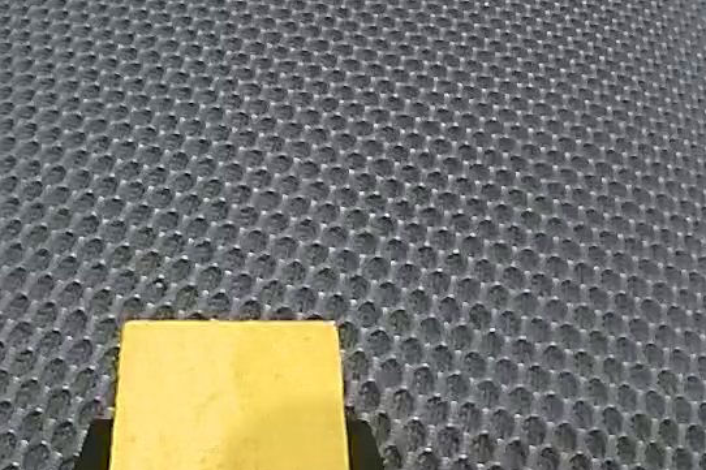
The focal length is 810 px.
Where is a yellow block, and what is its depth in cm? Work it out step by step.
Position in the image: (228, 444)
Endpoints: (111, 455), (348, 455)
Span in pixels = 348 - 111 = 237 px
Actual span: about 3.1 cm
Depth = focal length * actual span / span in pixels = 810 * 3.1 / 237 = 10.6 cm
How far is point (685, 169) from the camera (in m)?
0.195
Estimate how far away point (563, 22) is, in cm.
23.1
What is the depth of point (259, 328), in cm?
11.2
